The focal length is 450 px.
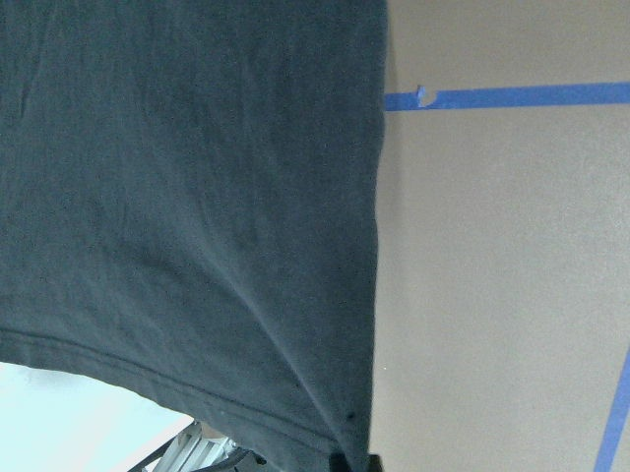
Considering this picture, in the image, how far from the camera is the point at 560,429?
0.322m

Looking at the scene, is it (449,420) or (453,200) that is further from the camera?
(449,420)

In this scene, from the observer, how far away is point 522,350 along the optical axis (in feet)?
0.985

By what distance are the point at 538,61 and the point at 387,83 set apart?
7.4cm

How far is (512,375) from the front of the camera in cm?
31.4

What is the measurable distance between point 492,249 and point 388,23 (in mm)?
142

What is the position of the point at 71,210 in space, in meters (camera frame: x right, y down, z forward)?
(-0.167, -0.016, 0.310)

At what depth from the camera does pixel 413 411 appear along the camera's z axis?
0.373 metres

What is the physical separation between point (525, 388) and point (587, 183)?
0.157 meters

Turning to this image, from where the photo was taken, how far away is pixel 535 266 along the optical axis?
10.51 inches

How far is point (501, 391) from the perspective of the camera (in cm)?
32.6

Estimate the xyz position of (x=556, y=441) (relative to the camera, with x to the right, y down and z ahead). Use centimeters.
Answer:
(17.4, 15.0, 32.9)

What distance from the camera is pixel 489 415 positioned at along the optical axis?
0.342 meters

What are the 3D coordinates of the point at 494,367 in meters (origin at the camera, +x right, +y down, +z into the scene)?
(0.124, 0.093, 0.317)

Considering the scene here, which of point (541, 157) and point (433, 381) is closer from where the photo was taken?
point (541, 157)

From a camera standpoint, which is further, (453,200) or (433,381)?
(433,381)

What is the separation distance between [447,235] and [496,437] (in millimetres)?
181

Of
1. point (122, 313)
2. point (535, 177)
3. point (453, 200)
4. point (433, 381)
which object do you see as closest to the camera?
point (535, 177)

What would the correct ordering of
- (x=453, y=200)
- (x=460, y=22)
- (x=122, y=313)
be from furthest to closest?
(x=122, y=313) → (x=453, y=200) → (x=460, y=22)

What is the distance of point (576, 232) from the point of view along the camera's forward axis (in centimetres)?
24.8

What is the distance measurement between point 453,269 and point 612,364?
0.112 metres

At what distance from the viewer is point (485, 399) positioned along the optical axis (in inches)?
13.22

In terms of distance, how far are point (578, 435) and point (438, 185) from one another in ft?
0.691
